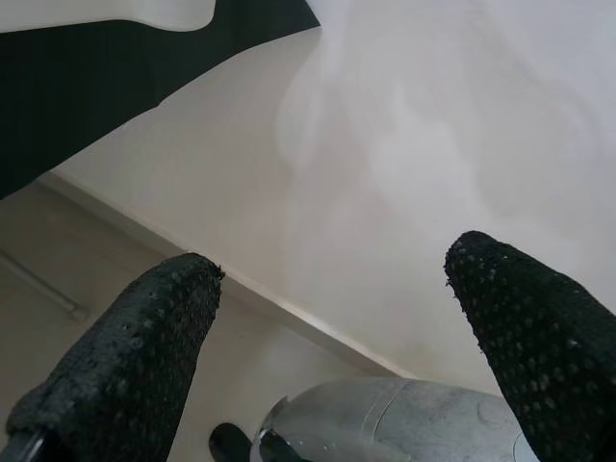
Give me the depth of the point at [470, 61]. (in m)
0.396 metres
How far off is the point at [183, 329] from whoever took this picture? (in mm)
80 millimetres
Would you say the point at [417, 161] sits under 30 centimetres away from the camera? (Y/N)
N
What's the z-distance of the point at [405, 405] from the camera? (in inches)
9.4 inches
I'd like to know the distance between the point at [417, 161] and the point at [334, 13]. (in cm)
19.3 centimetres
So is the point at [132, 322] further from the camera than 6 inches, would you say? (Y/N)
N
